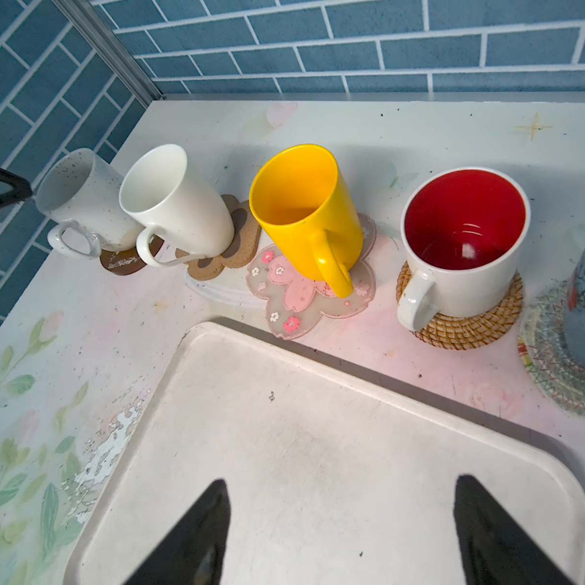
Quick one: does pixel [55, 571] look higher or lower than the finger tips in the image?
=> Pixel [55, 571] is lower in the image.
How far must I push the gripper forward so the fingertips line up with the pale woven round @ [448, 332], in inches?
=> I'd say 7.3 inches.
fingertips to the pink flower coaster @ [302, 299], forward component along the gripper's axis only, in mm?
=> About 254 millimeters.
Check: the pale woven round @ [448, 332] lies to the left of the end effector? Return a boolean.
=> False
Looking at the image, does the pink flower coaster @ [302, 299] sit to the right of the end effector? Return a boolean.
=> False
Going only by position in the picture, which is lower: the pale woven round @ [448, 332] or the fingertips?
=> The fingertips are lower in the picture.
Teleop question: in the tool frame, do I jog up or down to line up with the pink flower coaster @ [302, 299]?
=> Go down.
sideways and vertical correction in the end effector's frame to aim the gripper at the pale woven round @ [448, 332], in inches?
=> Move the gripper 3.9 inches to the right and 2.4 inches down.
